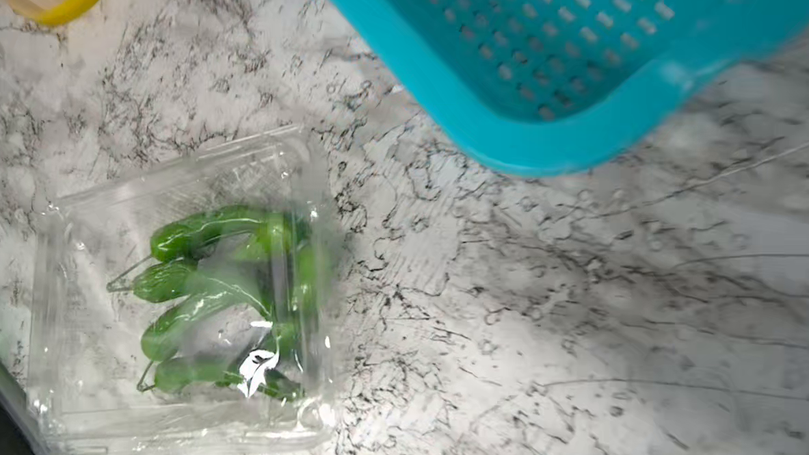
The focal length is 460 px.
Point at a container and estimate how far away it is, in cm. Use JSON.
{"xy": [97, 399], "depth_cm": 31.0}
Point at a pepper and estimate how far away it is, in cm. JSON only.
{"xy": [188, 236], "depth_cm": 26.2}
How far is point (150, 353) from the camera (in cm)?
26.6
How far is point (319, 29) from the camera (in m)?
0.288
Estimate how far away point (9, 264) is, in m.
0.370
